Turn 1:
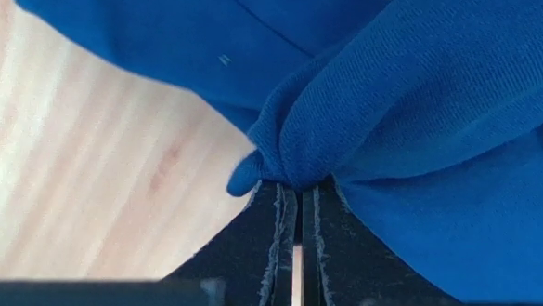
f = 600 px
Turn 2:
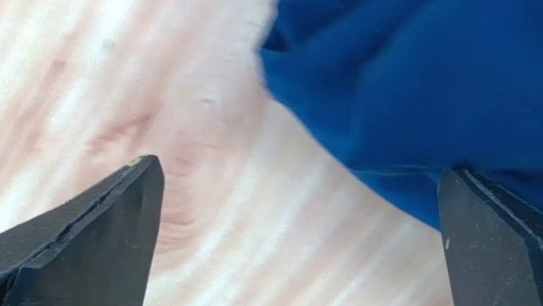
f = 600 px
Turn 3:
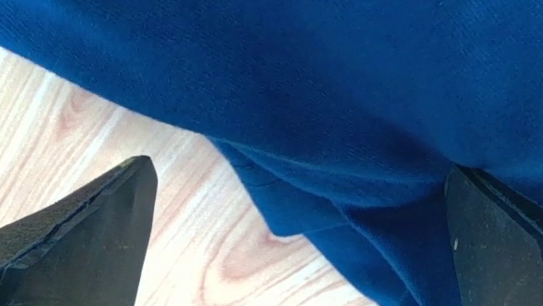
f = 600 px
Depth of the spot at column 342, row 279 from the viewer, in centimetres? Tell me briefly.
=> 18.4 centimeters or so.
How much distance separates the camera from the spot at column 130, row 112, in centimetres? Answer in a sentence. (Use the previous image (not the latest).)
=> Its depth is about 23.2 centimeters.
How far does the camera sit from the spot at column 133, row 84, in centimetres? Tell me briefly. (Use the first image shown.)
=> Depth: 25.4 centimeters.
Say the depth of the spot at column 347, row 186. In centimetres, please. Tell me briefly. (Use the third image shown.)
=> Approximately 15.6 centimeters.
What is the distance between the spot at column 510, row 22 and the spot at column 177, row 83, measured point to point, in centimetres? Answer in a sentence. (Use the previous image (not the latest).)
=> The distance is about 11.9 centimeters.
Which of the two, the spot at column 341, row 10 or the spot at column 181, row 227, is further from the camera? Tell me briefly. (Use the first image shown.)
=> Farther: the spot at column 181, row 227
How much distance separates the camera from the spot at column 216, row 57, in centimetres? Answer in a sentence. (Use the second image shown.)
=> It's about 21.3 centimeters away.
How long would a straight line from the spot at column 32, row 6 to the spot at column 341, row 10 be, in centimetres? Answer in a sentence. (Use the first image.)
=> It's about 12.4 centimeters.
